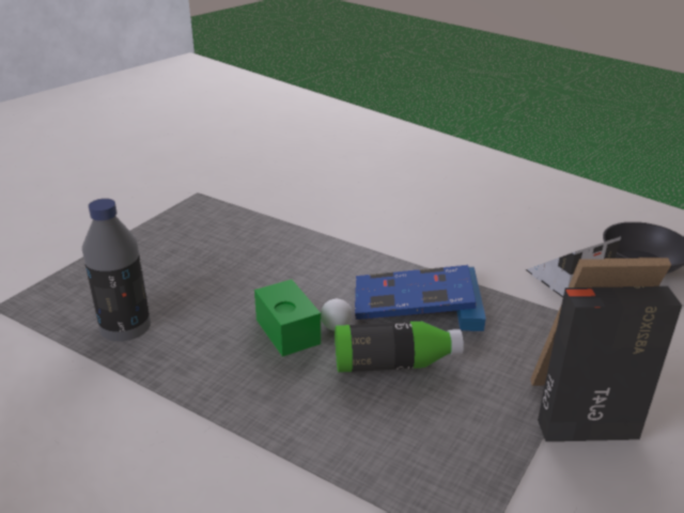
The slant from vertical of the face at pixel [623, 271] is 16°.
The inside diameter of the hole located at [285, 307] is 2.6 cm.
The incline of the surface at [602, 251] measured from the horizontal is 90°.
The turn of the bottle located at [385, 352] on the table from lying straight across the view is 5°.
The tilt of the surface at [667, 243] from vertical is 35°.
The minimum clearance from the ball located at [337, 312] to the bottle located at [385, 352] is 2.8 cm.
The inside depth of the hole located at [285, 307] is 0.5 cm.
